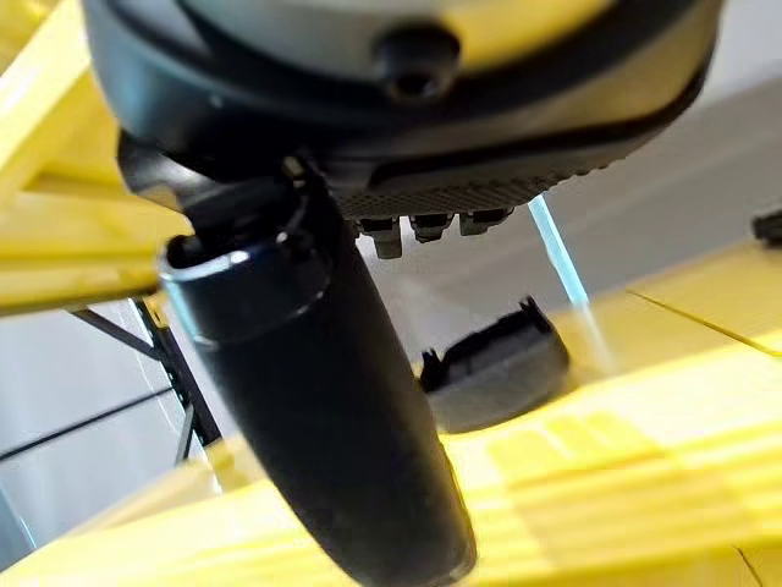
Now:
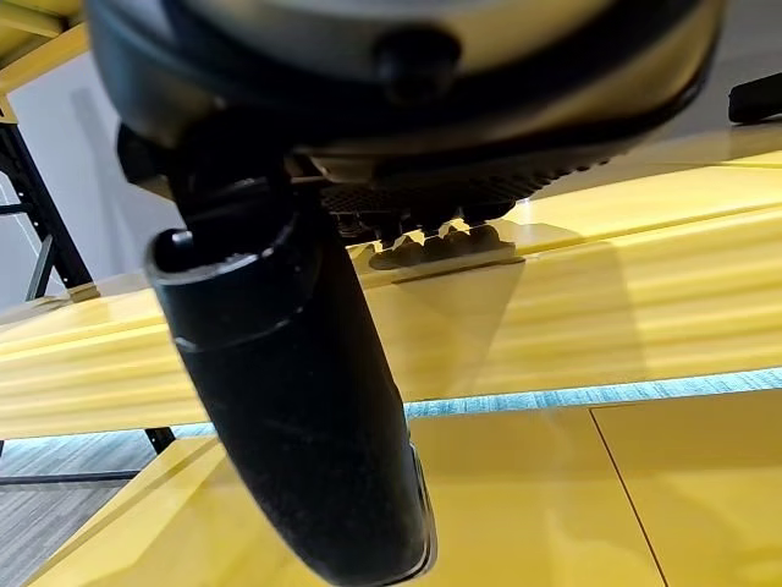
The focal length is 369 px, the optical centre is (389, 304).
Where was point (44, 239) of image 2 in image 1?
[187, 409]
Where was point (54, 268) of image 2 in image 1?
[193, 430]
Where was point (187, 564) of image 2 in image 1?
out of view
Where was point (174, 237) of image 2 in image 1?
on the gripper
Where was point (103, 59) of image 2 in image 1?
on the gripper
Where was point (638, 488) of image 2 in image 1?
out of view
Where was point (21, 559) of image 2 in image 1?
out of view
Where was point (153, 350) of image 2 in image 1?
hidden
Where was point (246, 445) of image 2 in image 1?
on the gripper
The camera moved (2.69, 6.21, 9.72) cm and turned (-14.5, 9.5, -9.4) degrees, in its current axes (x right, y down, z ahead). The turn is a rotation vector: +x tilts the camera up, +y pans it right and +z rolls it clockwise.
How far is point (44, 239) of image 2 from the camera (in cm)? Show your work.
In image 1: (187, 409)
Lens distortion: small
Corrected for the turn = (187, 409) rotated by (14.5, -9.5, 9.4) degrees = (98, 277)
Parallax in x = 98 − 44 = 54 px
Pixels from centre = 98 − 389 = -291 px
Depth = (focal length × move right − pixels from centre × move ahead) ÷ parallax = (369 × 2.69 − (-291) × 9.72) ÷ 54 = (992.61 − (-2828.52)) ÷ 54 = 3821.13 ÷ 54 = 70.8 cm
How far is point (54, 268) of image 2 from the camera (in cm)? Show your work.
In image 1: (193, 430)
Lens distortion: small
Corrected for the turn = (193, 430) rotated by (14.5, -9.5, 9.4) degrees = (105, 300)
Parallax in x = 105 − 54 = 51 px
Pixels from centre = 105 − 389 = -284 px
Depth = (focal length × move right − pixels from centre × move ahead) ÷ parallax = (369 × 2.69 − (-284) × 9.72) ÷ 51 = (992.61 − (-2760.48)) ÷ 51 = 3753.09 ÷ 51 = 73.6 cm
